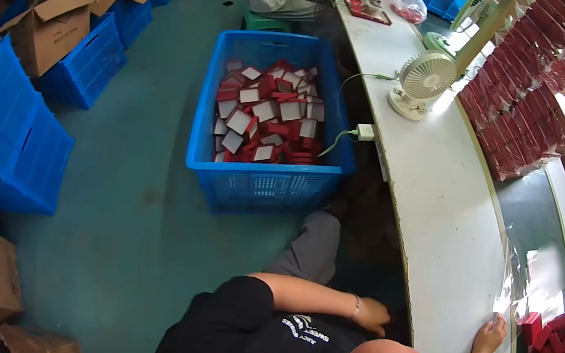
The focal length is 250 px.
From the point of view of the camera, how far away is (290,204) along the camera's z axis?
111.7 centimetres

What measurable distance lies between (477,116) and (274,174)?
79.7 centimetres

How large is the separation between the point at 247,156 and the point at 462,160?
0.840 m

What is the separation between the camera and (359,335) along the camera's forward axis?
0.468 meters

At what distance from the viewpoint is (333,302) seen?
43.4 centimetres

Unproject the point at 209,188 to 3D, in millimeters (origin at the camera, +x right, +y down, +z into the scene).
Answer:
(-292, 41, 971)

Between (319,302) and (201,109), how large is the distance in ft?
2.513

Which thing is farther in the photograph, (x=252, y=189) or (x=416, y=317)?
(x=252, y=189)

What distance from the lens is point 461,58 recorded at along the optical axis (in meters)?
0.733

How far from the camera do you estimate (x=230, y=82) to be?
1.173 m

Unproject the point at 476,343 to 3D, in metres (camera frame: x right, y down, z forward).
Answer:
(0.481, 0.408, 0.380)

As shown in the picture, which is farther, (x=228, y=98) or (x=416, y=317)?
(x=228, y=98)

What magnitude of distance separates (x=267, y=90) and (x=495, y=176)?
101.1 centimetres

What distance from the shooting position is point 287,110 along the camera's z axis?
1.122 meters

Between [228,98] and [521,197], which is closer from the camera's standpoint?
[521,197]

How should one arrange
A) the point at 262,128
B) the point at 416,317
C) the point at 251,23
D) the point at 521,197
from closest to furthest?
the point at 416,317 → the point at 521,197 → the point at 262,128 → the point at 251,23

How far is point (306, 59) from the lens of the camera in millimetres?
1300

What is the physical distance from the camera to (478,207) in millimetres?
569

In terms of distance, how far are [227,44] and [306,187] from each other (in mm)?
871

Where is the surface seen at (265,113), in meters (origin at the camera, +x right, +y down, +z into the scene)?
(-0.084, -0.295, 1.146)

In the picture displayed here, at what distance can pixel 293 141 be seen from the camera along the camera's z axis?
1160mm

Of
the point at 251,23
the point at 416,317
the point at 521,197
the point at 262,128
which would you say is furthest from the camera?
the point at 251,23

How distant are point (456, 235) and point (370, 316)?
0.309 m
